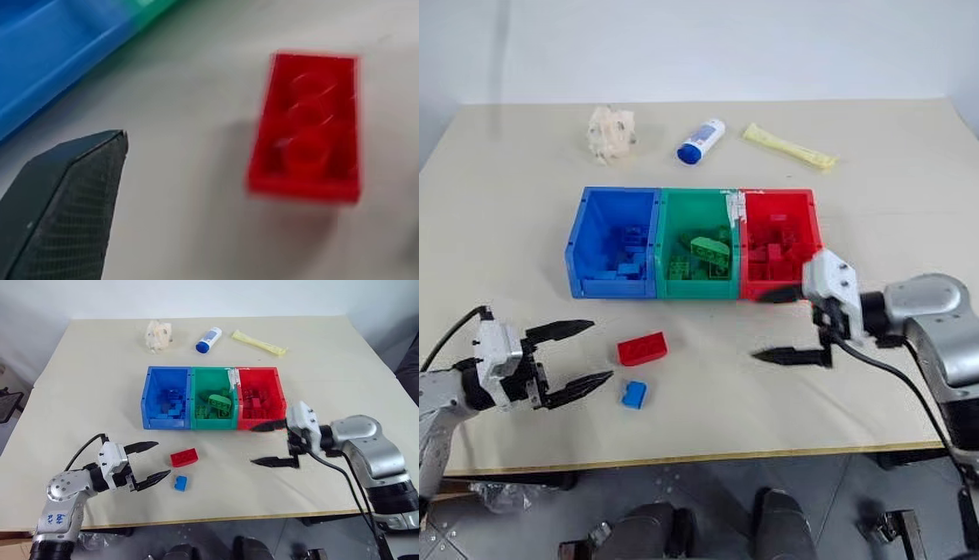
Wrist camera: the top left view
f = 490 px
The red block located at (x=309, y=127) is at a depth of 6.0 inches.
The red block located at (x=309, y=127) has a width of 1.2 inches.
